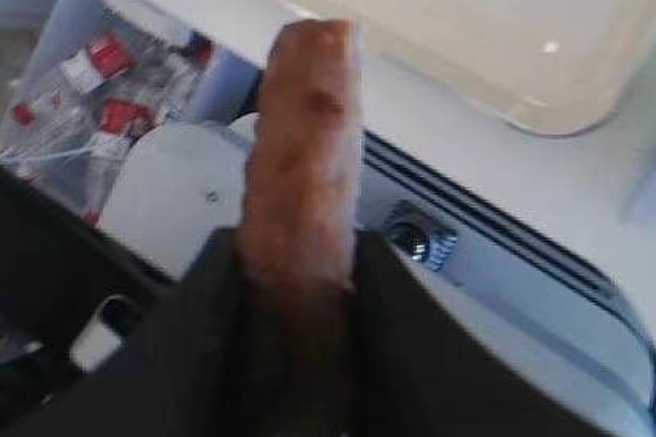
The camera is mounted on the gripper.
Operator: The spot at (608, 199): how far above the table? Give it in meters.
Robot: 0.000 meters.
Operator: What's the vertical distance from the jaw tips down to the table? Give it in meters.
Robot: 0.238 meters.
